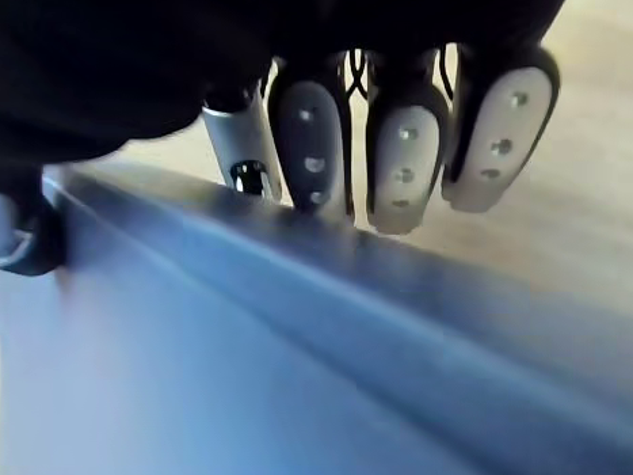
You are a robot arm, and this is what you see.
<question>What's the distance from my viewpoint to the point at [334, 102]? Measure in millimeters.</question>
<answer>82mm.</answer>
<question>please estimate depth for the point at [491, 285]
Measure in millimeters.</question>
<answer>68mm.</answer>
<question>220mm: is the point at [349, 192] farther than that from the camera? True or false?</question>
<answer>False.</answer>
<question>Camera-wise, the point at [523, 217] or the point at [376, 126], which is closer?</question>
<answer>The point at [376, 126].</answer>
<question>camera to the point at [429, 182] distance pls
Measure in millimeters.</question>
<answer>98mm.</answer>
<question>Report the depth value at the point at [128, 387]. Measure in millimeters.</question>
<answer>96mm.</answer>
